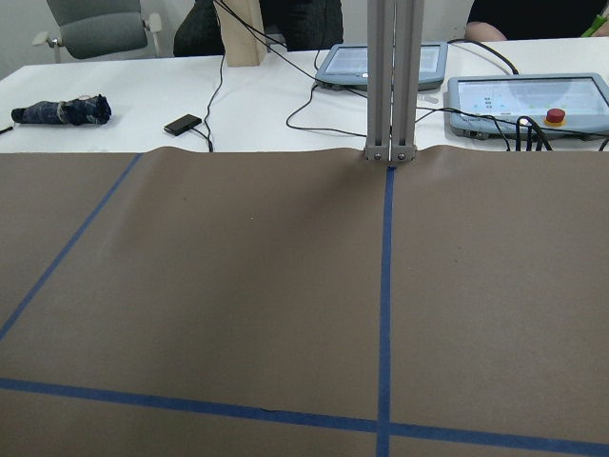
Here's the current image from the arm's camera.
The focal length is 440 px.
Operator: I want the depth gap: how far behind point (586,340) is point (324,259)? In inches, please. Round it.
Robot: 4 inches
